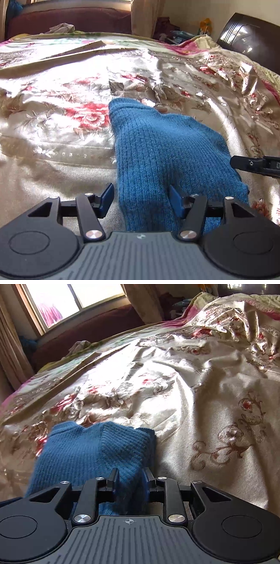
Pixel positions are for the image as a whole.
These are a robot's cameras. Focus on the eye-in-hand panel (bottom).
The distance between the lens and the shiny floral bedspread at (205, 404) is nine inches.
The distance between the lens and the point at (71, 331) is sixty-seven inches.
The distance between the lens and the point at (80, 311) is sixty-six inches.
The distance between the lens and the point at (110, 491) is three inches.
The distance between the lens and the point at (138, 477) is six inches.
